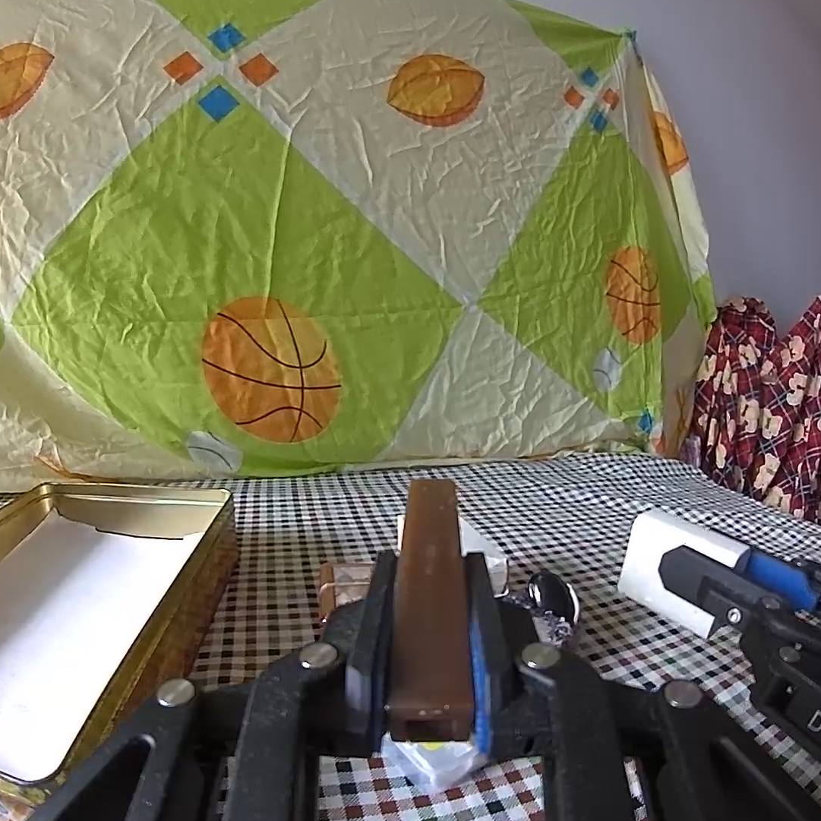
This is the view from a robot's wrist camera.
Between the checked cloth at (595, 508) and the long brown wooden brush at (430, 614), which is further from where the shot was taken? The checked cloth
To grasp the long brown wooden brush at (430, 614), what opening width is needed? 0.6 inches
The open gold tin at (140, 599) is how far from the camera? 9.9 inches
